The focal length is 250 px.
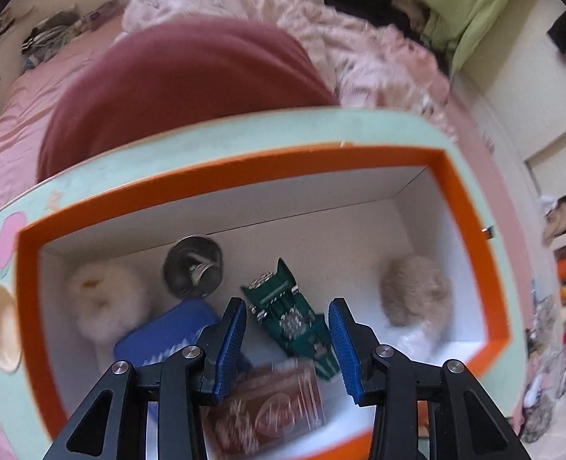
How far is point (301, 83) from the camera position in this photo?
19.3cm

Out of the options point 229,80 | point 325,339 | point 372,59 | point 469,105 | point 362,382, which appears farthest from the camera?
point 469,105

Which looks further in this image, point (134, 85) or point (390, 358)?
point (134, 85)

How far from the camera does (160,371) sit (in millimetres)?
59

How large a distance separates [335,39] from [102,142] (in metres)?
0.478

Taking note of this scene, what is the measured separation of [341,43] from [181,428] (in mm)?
577

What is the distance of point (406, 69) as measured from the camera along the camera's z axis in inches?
15.89

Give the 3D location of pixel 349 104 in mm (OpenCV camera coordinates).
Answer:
(111, -215, 367)

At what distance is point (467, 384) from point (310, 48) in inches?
19.17

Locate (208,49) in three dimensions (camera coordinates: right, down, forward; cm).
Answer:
(-6.1, -15.0, 15.5)

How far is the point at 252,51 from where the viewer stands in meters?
0.168

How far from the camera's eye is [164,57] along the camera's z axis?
0.476 feet

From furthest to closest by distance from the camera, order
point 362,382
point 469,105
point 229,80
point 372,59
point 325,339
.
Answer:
point 469,105 > point 372,59 > point 229,80 > point 325,339 > point 362,382

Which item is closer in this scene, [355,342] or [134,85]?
[355,342]

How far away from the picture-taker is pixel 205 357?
6.4 cm

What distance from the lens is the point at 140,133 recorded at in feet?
0.518

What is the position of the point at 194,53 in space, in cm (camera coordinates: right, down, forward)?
(-7.2, -14.5, 15.1)

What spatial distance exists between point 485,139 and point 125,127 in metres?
1.050

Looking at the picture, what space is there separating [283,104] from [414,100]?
0.330 meters

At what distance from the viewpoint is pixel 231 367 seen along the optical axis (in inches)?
2.75

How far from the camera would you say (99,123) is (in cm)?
14.2

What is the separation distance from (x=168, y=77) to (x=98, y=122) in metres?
0.068

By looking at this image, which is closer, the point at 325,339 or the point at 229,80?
the point at 325,339
